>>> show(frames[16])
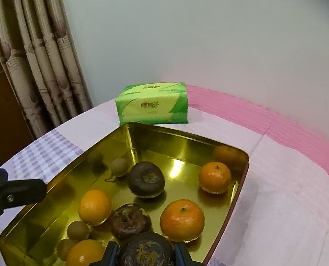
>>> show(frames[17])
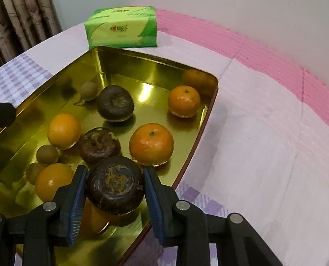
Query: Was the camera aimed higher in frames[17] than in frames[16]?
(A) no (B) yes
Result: A
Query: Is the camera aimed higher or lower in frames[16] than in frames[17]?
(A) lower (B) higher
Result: B
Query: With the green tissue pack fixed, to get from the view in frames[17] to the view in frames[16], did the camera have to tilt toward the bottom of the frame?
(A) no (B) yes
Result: A
